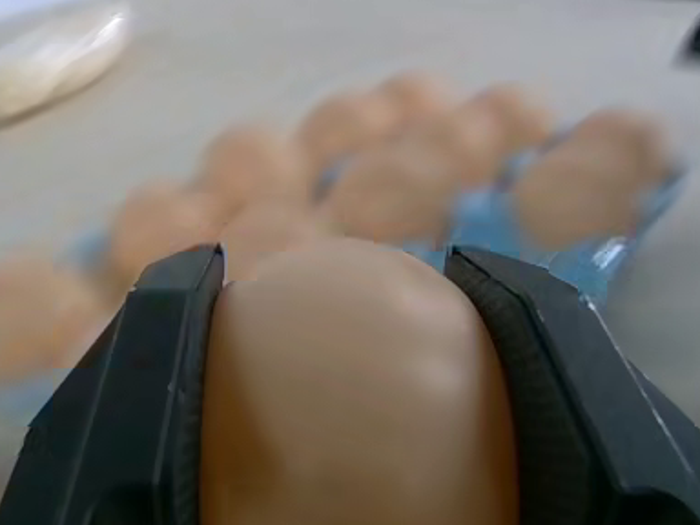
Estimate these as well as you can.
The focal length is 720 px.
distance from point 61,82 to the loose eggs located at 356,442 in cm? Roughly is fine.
44
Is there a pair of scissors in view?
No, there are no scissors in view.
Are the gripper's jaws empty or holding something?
Holding something
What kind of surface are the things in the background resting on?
A plain, pale grey surface
